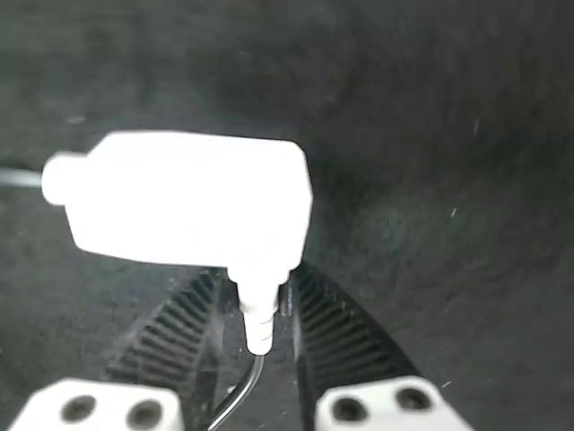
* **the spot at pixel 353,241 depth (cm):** 14.7
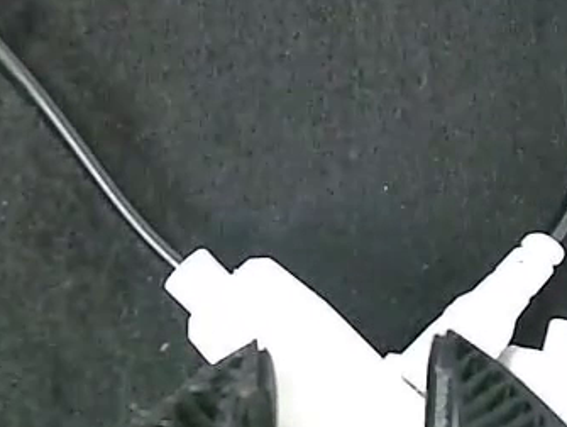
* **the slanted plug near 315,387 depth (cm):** 12.7
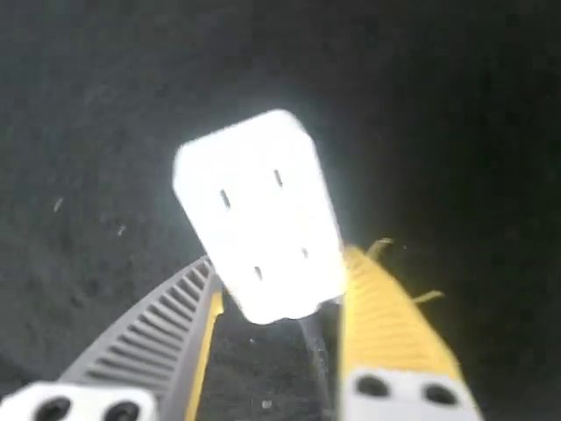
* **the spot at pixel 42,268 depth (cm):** 11.6
